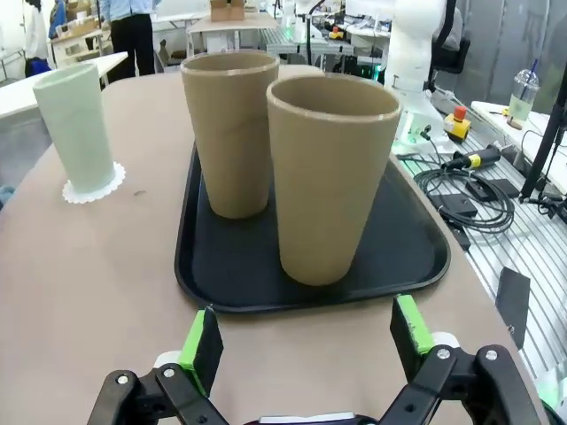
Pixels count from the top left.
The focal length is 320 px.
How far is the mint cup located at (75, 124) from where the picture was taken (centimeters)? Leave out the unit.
29.9
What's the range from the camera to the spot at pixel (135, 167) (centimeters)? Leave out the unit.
41.1
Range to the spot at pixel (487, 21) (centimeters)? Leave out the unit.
263.0
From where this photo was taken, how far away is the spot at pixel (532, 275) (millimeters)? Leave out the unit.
457
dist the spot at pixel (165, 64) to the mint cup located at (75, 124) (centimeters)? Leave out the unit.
422.0
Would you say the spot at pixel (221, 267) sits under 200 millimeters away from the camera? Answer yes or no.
no
